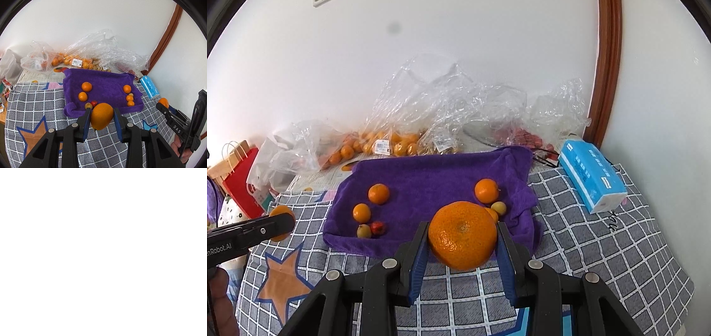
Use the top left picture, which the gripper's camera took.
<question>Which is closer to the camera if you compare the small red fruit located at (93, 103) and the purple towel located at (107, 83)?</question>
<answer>the small red fruit</answer>
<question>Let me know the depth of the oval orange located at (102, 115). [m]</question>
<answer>0.10 m</answer>
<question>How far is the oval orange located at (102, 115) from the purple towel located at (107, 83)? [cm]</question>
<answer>30 cm</answer>
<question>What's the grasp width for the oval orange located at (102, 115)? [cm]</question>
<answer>3 cm</answer>
